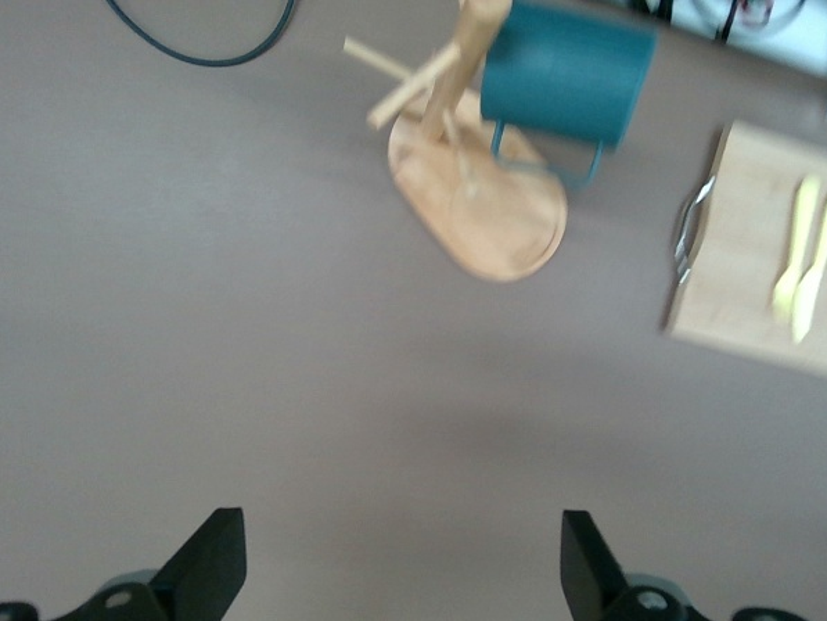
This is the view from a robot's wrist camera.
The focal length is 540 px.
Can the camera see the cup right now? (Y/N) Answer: Y
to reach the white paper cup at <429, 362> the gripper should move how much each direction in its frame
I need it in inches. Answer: Not visible
